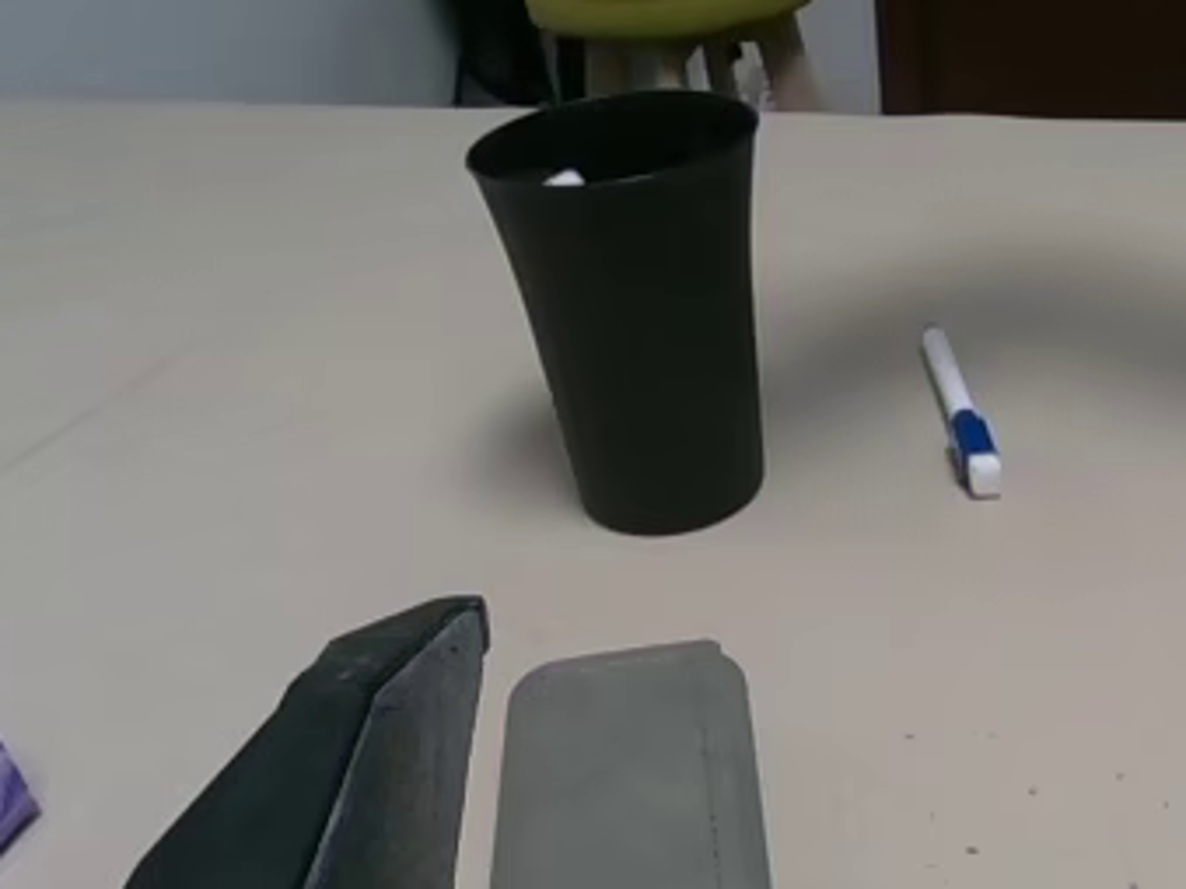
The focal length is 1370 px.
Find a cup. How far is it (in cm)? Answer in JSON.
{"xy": [631, 260], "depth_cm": 36.0}
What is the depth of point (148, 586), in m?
0.427
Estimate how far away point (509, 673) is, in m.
0.371
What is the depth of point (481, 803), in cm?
32.5
